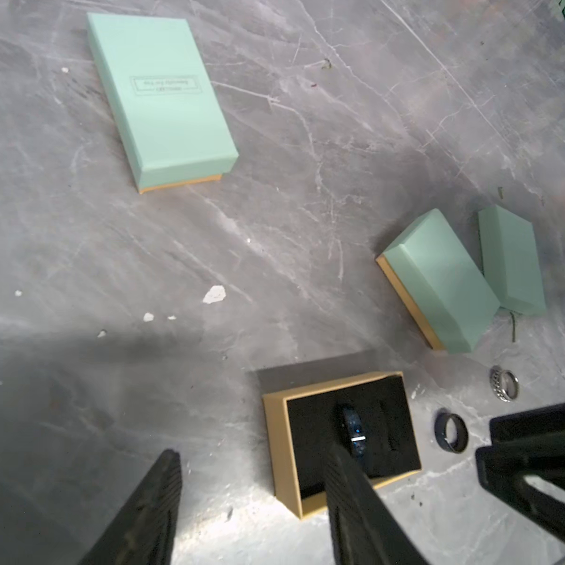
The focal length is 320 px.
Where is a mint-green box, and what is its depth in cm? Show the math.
Location: (172, 126)
Edge pixels: (112, 110), (208, 77)
Size in the image = √((208 - 112)² + (110 - 77)²) = 102 px
True size ≈ 5.2 cm
Depth = focal length · true size / size in the image = 320 · 5.2 / 102 = 16.3 cm
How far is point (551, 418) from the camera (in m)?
0.121
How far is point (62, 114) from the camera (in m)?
0.162
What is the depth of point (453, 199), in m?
0.278
